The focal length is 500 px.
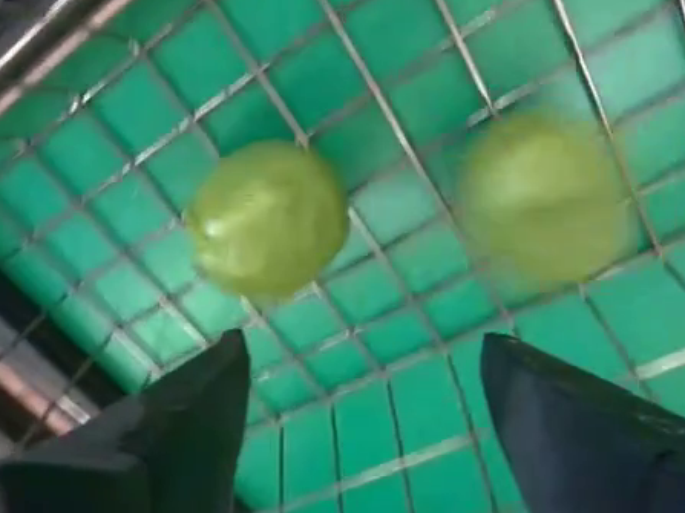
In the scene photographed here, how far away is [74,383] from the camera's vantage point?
0.704 ft

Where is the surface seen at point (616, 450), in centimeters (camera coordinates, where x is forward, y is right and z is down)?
(6.5, 3.6, 2.6)

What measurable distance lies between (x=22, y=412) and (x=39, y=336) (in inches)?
1.90

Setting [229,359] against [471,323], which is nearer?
[229,359]

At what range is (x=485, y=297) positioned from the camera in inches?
7.89

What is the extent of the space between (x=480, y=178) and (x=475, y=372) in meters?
0.095

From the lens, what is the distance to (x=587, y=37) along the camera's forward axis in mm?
157

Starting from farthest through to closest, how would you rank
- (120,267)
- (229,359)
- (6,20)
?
(120,267) > (6,20) > (229,359)

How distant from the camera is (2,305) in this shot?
202mm

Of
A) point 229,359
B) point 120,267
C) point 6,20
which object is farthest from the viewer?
point 120,267

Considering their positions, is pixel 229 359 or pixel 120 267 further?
pixel 120 267

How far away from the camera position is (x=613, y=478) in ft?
0.217

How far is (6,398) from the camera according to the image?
225 mm

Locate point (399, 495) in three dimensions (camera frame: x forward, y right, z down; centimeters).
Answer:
(25.9, 3.0, 12.6)

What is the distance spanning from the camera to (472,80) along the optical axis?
0.164 meters

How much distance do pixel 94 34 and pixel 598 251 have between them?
0.599 feet

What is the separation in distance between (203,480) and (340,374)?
0.492ft

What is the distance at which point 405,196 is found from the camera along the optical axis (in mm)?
183

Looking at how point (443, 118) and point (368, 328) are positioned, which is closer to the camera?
point (443, 118)

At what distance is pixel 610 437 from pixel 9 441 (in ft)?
0.828

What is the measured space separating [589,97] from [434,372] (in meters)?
0.124

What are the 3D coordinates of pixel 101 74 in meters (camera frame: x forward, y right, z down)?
(0.168, -0.083, -0.063)

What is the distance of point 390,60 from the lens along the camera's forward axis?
16.2cm
